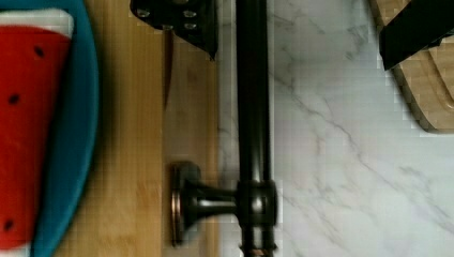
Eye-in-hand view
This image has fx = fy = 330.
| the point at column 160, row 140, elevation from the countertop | 0.133 m |
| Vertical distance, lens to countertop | 0.301 m |
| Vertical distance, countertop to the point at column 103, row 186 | 0.134 m |
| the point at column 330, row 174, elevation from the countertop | 0.000 m |
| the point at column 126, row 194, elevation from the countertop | 0.134 m |
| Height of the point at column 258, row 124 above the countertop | 0.092 m |
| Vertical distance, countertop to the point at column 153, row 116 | 0.134 m |
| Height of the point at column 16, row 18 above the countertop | 0.174 m |
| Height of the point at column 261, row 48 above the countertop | 0.091 m |
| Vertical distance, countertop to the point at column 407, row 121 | 0.000 m |
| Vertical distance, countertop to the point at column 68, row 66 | 0.148 m |
